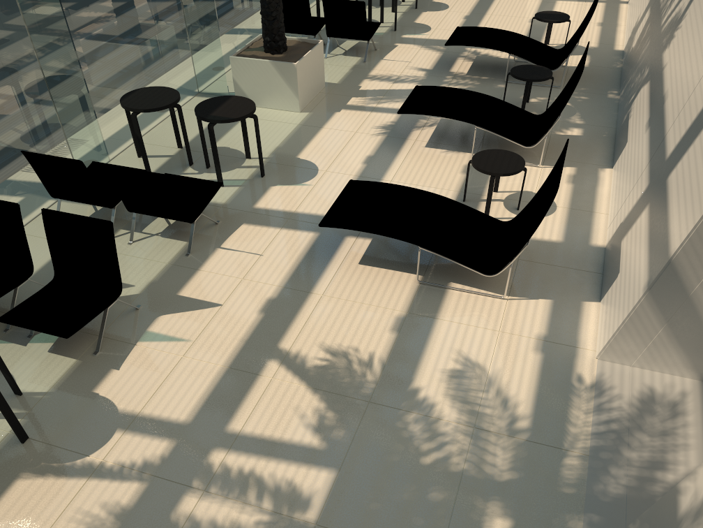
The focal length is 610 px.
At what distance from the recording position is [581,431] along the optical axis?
433 centimetres

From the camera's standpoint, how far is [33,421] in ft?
14.7

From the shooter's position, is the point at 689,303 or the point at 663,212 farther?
the point at 663,212

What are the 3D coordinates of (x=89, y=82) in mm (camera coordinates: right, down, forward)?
(-3011, -2036, 7493)

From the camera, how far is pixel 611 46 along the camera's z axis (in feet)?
36.6

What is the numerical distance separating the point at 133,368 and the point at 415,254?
2.90 metres

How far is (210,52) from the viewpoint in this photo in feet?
30.5

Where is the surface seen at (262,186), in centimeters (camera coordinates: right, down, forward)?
(-104, -87, 738)

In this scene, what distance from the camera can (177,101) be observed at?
746cm

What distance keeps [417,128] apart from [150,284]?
4.38m

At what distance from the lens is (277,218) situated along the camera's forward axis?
268 inches

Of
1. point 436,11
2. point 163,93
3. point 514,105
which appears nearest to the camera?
point 163,93

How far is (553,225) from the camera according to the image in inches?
260

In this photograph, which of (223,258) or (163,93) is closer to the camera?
(223,258)

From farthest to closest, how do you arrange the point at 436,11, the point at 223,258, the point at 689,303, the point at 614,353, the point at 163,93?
1. the point at 436,11
2. the point at 163,93
3. the point at 223,258
4. the point at 614,353
5. the point at 689,303

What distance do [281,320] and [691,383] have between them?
3407mm

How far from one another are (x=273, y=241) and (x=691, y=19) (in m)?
4.93

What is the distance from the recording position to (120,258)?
623 cm

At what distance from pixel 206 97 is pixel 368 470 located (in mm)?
7088

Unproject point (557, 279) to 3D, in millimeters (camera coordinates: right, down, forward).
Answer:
(1958, 147, 5851)

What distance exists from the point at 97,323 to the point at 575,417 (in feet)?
13.5

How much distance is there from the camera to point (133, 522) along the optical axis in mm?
3757

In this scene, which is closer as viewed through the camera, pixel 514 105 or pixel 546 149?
pixel 546 149
